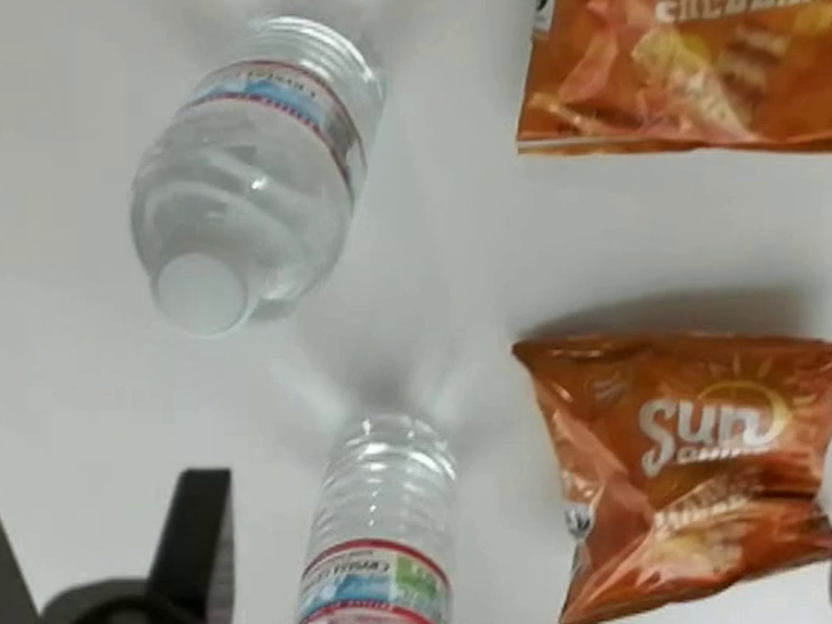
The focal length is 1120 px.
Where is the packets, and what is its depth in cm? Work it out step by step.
Pixel: (704, 459)
Edges: (563, 484), (829, 440)
Size in pixels = √((829 − 563)² + (484 − 440)²) = 270 px
Physical size ≈ 11.3 cm
Distance = focal length × physical size / size in pixels = 1120 × 11.3 / 270 = 46.9 cm
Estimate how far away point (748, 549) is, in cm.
51.3
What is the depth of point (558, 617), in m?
0.53
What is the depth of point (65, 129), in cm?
47.4
